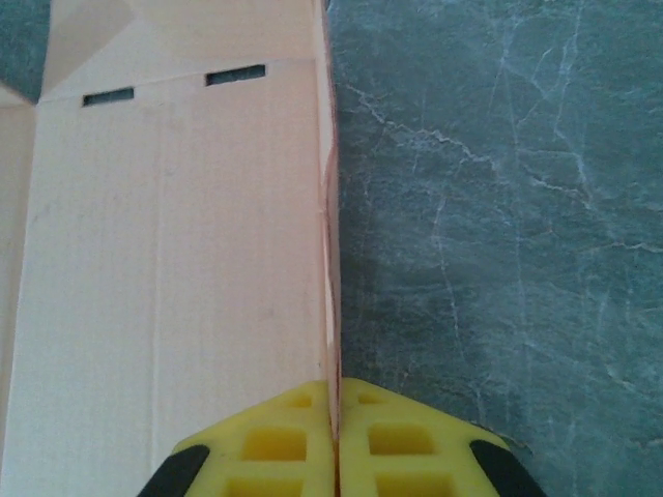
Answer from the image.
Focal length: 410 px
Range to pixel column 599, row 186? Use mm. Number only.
101
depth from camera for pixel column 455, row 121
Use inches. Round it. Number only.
4
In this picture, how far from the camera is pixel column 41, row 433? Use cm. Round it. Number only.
11
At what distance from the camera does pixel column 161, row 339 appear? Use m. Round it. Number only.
0.11
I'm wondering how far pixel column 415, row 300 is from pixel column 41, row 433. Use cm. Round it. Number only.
11
